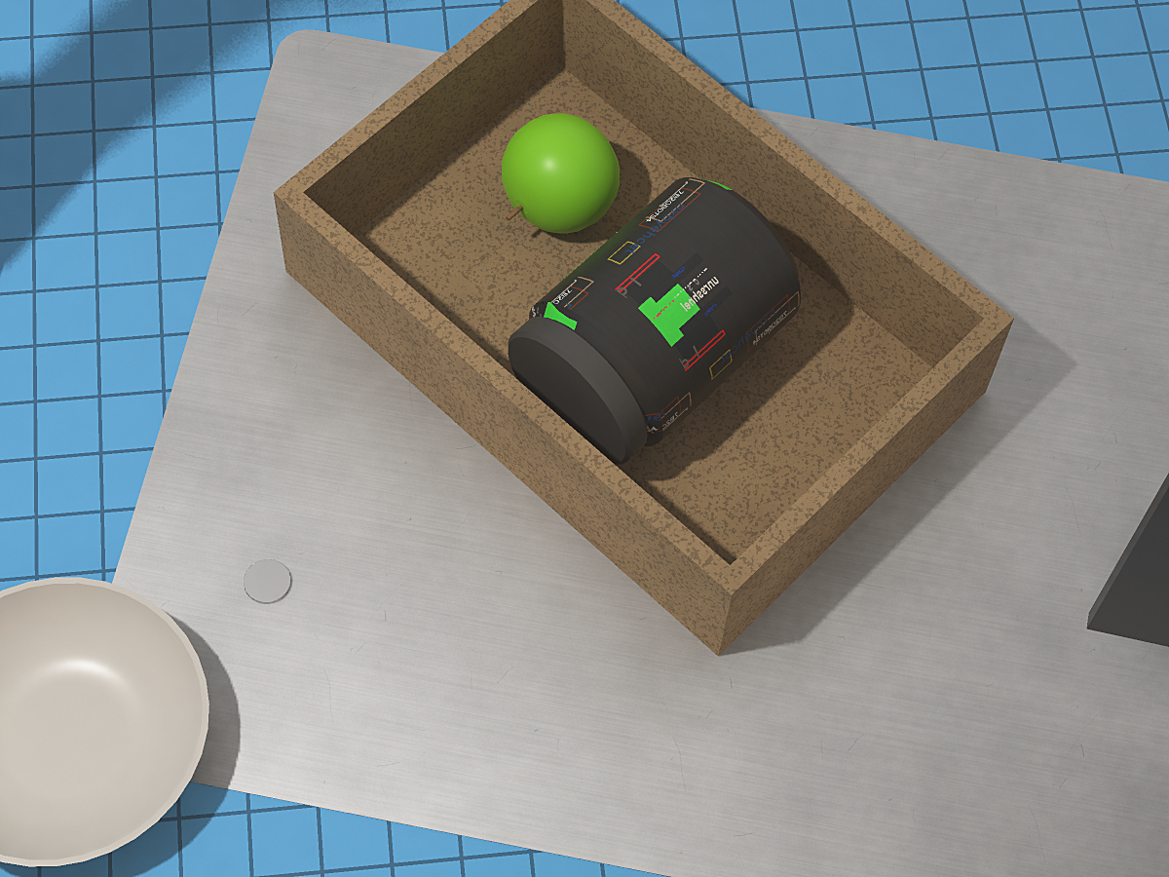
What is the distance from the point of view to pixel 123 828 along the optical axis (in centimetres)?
106.9

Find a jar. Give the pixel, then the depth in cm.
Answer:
(658, 317), 111.3 cm

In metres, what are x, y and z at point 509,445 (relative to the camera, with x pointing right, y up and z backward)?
(-0.036, -0.004, -1.150)

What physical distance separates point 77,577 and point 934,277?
0.435 m

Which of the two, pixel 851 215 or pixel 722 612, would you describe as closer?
pixel 722 612

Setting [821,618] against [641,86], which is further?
[641,86]

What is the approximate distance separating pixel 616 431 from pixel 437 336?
95 mm

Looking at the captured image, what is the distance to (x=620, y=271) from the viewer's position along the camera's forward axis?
3.686ft

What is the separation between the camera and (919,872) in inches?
42.88

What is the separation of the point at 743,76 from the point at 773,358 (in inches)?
6.88

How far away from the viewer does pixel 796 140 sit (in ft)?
4.155

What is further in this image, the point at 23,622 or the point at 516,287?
the point at 516,287

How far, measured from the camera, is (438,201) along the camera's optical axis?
48.79 inches

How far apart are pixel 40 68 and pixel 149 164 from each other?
0.086 m

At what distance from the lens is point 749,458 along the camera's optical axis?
1.178 m

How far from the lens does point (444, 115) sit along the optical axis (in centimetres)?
121.7

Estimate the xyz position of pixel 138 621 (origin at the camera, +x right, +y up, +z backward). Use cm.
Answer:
(-20.7, -8.5, -110.8)

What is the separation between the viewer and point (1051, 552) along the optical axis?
3.816ft
